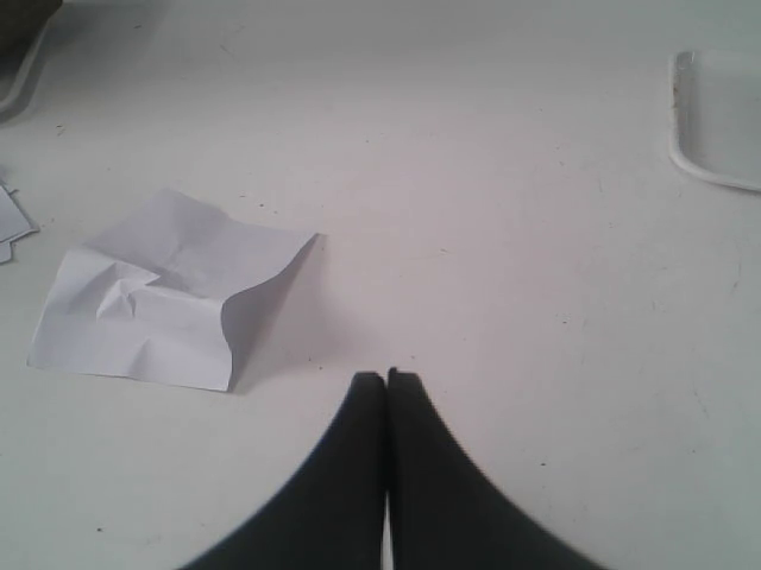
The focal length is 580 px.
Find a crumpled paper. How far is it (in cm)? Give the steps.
Position in the image: (168, 291)
Endpoints: (61, 265), (260, 326)
Size in pixels = √((260 − 61)² + (326 − 265)²) = 208 px
Actual size ≈ 10.6 cm
Depth = focal length × actual size / size in pixels = 580 × 10.6 / 208 = 29.6 cm
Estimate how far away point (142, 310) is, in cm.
29.0
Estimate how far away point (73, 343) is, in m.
0.290
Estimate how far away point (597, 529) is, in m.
0.227
